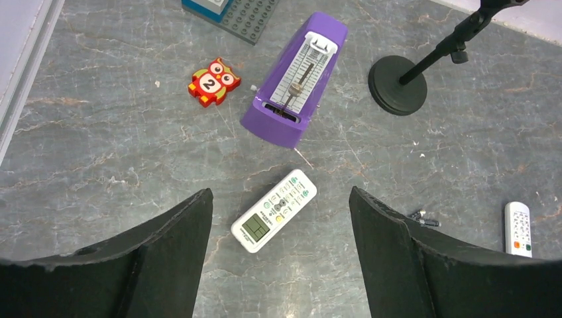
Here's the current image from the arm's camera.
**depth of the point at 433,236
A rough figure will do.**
87 mm

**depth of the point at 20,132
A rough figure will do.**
357 mm

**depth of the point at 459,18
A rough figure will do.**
613 mm

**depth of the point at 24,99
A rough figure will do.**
367 mm

